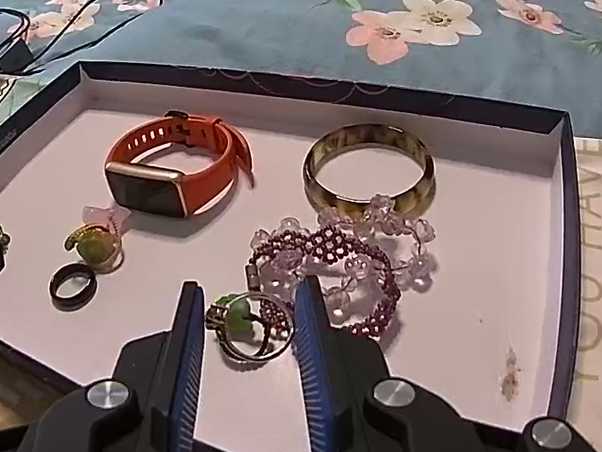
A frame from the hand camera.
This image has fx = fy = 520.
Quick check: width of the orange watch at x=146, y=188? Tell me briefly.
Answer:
The orange watch at x=146, y=188 is approximately 72 millimetres in width.
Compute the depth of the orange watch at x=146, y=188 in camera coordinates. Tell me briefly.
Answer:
From the viewpoint of this photo, the orange watch at x=146, y=188 is 242 millimetres away.
